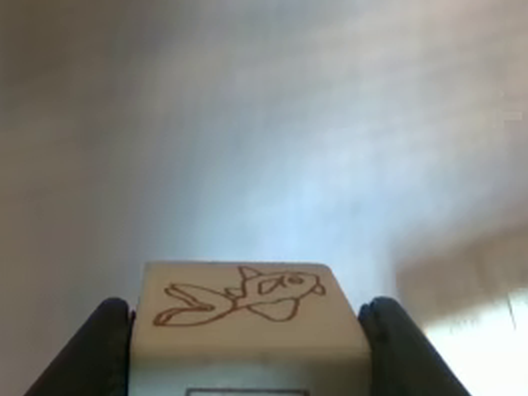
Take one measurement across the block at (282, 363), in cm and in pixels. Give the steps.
Real span ≈ 2.8 cm
Endpoints: (131, 363), (369, 363)
Apparent span = 369 − 131 = 238 px
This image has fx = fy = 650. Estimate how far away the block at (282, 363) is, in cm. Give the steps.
Depth = focal length × real span / apparent span = 650 × 2.8 / 238 = 7.6 cm
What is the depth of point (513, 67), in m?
0.21
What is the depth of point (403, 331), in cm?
8.1
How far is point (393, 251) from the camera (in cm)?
24.0
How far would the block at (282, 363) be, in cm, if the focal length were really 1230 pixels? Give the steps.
Depth = focal length × real span / apparent span = 1230 × 2.8 / 238 = 14.5 cm
